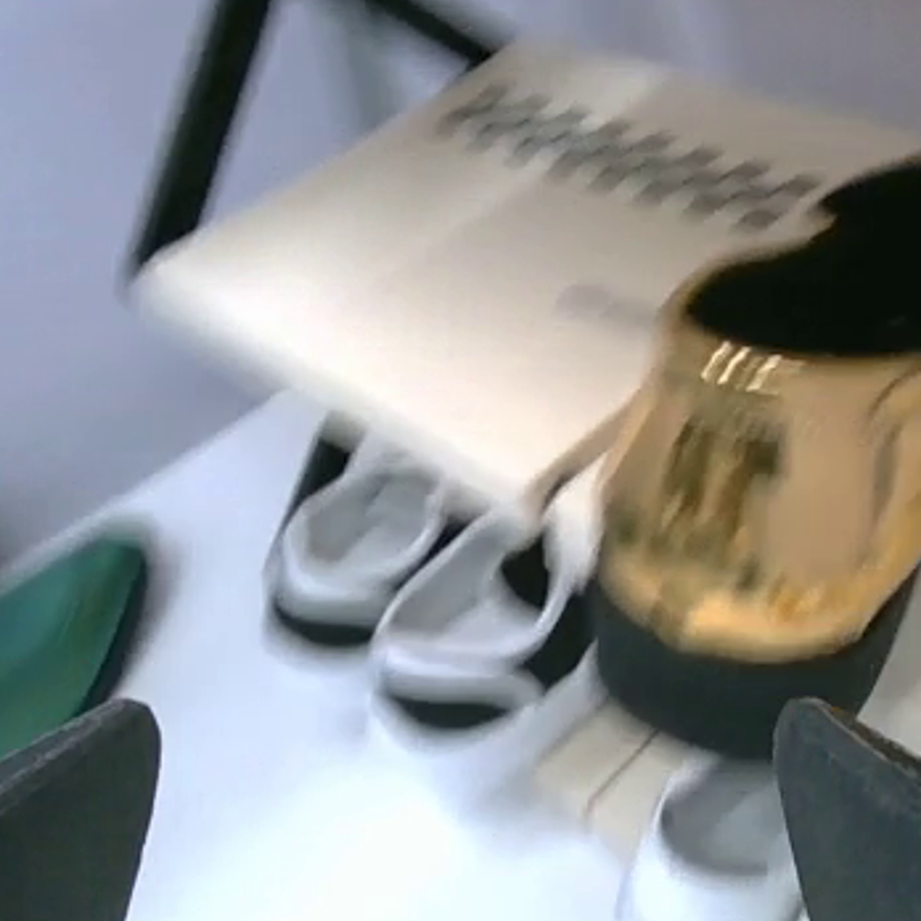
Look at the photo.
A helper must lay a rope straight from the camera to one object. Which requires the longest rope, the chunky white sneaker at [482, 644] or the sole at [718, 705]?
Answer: the chunky white sneaker
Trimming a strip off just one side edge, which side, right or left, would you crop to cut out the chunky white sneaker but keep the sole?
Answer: left
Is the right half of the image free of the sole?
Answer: no
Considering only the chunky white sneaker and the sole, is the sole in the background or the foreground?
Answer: the foreground
